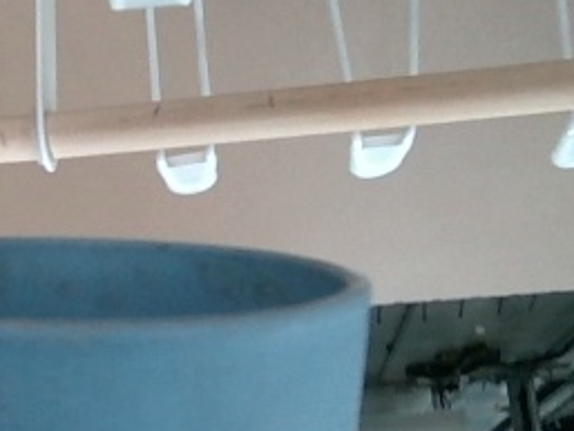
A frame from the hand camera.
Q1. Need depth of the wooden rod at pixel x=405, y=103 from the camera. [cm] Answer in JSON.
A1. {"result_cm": 25.4}

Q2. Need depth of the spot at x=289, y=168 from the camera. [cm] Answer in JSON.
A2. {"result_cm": 66.2}

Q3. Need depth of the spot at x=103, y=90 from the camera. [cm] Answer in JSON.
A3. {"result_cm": 54.4}

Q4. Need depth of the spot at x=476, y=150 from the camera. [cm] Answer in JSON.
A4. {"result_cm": 66.7}

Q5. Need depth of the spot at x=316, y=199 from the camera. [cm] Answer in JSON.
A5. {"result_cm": 71.2}

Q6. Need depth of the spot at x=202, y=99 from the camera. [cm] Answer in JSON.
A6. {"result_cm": 25.3}

